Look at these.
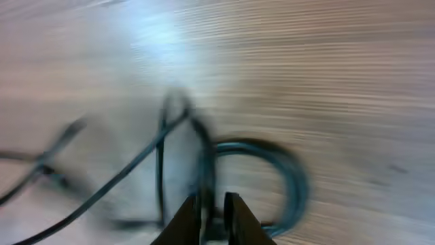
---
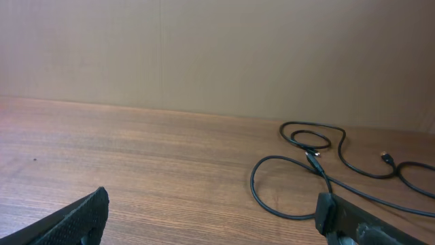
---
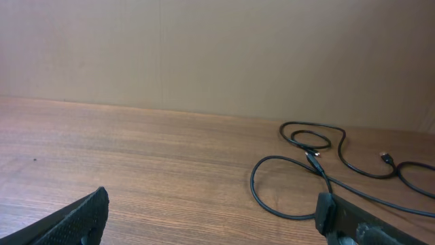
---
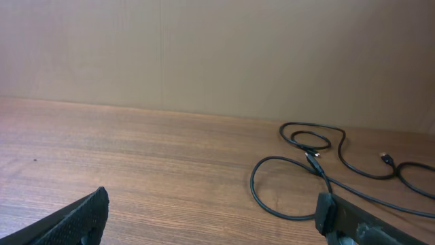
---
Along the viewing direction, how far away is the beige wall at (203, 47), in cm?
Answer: Estimated at 56.5 centimeters.
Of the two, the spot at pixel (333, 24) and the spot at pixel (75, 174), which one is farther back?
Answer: The spot at pixel (333, 24) sits farther back.
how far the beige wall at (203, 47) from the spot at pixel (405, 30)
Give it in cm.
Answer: 46.7 centimeters
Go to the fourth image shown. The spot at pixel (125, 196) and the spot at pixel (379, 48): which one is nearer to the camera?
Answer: The spot at pixel (125, 196), I think.
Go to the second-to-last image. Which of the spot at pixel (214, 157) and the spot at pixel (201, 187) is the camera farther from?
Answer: The spot at pixel (214, 157), by depth.
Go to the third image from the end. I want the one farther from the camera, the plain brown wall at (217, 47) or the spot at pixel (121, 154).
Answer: I'd go with the plain brown wall at (217, 47).
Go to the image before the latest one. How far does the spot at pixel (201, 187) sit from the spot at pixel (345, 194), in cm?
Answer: That's roughly 24.1 centimeters.
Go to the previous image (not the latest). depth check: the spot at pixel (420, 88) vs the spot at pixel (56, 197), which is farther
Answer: The spot at pixel (420, 88) is the more distant one.
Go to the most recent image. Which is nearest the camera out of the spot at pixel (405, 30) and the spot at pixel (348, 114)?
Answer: The spot at pixel (405, 30) is nearer the lens.
